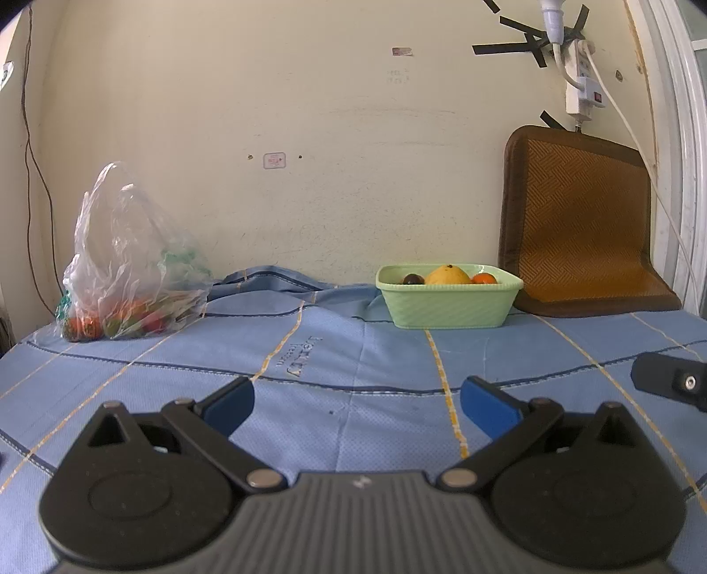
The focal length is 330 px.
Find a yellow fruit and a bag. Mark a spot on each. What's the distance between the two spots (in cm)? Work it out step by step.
Yellow fruit: pixel (447, 273), depth ~ 38.5 cm
Bag: pixel (136, 277), depth ~ 36.1 cm
Gap in the image plane ~ 40.2 cm
Depth gap = 38.5 - 36.1 = 2.4 cm
Distance = sqrt(gap in the image plane**2 + depth gap**2) = sqrt(40.2**2 + 2.4**2) = 40.3 cm
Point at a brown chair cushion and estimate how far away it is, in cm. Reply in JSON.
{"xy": [575, 216], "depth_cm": 45.3}
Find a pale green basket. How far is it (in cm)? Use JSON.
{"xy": [413, 305], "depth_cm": 35.2}
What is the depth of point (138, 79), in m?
0.374
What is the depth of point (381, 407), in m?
0.227
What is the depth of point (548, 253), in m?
0.474
